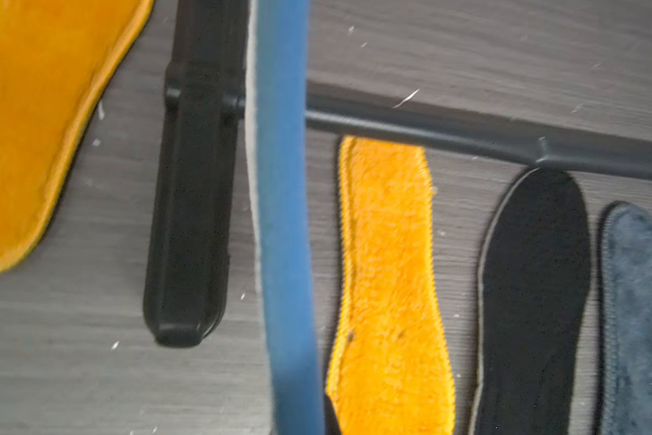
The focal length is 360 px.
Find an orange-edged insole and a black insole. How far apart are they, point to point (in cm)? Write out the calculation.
Orange-edged insole: at (390, 375), depth ≈ 20.3 cm
Black insole: at (536, 257), depth ≈ 22.8 cm
Gap in the image plane ≈ 11.6 cm
Depth gap = 22.8 - 20.3 = 2.5 cm
Distance = √(gap in the image plane² + depth gap²) = √(11.6² + 2.5²) = 11.9 cm
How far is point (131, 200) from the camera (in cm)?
19.4
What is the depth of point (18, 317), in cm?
17.6
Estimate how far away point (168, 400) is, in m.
0.18
